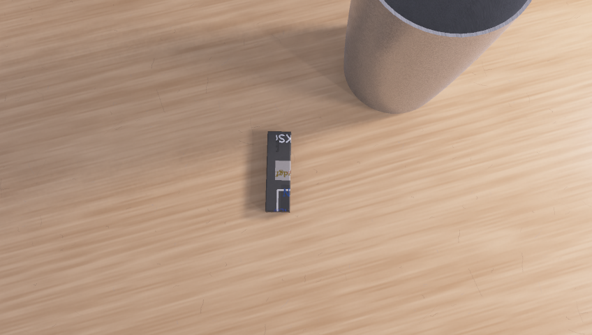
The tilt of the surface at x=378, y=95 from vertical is 5 degrees.
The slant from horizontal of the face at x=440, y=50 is 90 degrees.
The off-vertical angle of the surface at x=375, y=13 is 0 degrees.
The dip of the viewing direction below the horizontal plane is 77 degrees.
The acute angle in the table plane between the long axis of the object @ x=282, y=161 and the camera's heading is 1 degree.
